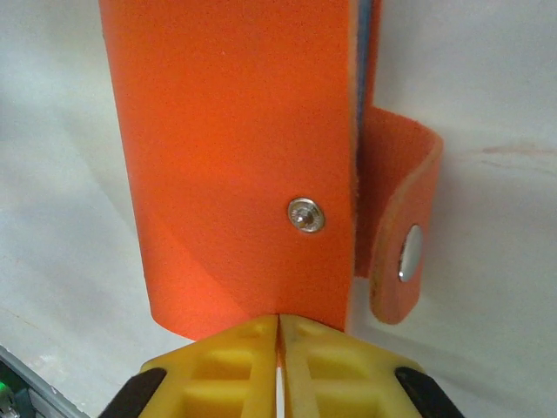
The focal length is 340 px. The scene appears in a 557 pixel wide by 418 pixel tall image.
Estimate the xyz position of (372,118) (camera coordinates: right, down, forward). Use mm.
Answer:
(20, -19, 71)

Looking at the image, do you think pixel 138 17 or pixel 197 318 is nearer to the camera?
pixel 138 17

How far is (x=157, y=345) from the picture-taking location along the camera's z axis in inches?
5.99

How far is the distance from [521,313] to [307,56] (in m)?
0.07

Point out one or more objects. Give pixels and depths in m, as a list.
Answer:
- holder [235, 157]: 0.076 m

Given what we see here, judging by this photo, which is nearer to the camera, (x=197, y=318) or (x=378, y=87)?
(x=378, y=87)

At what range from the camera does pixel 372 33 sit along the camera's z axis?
67mm

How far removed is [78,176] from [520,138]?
14.7cm

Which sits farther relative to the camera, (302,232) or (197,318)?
(197,318)

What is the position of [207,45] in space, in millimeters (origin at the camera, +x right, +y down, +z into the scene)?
(-14, -33, 69)

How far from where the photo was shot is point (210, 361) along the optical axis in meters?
0.07

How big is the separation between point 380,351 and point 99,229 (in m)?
0.12

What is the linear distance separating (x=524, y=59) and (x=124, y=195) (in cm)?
12.3

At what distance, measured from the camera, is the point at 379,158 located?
72mm

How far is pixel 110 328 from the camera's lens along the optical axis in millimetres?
170

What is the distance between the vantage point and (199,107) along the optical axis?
0.245 ft

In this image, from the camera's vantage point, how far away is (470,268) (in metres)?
0.07

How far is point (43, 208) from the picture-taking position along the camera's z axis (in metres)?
0.16
